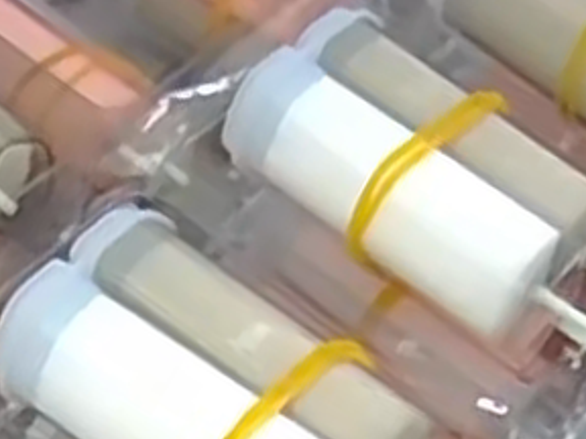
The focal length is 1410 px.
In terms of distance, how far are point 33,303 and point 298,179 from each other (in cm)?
5.0

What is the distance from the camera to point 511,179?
0.225 metres

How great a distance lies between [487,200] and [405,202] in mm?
13

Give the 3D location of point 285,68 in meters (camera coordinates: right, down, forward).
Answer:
(-0.001, -0.026, 0.238)

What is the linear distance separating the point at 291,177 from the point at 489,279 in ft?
0.124

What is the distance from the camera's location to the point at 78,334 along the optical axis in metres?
0.212

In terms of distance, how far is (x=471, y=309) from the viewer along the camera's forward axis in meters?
0.224

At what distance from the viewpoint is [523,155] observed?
0.226 m

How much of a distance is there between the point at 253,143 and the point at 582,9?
0.064 m

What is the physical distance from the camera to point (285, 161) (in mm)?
236

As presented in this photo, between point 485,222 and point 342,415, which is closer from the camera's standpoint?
point 342,415

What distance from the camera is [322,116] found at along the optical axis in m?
0.234

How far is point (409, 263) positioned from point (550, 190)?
0.025 metres

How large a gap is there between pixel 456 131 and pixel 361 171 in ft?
0.056

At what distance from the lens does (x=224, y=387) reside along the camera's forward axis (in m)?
0.207

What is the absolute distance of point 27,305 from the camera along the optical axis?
0.214m

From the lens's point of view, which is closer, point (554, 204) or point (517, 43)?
point (554, 204)

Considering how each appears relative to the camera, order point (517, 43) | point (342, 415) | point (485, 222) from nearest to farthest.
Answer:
1. point (342, 415)
2. point (485, 222)
3. point (517, 43)

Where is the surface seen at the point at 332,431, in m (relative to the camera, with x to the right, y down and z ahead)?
(0.006, 0.030, 0.201)

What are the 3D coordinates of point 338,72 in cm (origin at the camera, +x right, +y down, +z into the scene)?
(0.8, -2.5, 23.8)

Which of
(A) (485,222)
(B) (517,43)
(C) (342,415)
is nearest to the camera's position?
(C) (342,415)

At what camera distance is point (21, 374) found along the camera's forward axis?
21.5 centimetres
